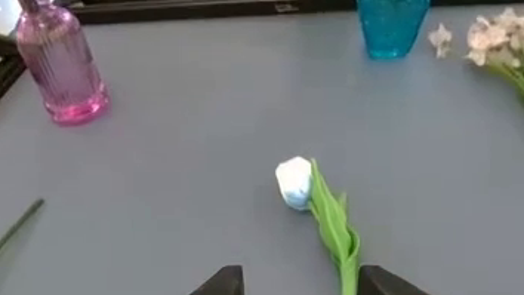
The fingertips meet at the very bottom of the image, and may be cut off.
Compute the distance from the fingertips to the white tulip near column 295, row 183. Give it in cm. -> 25.1 cm.
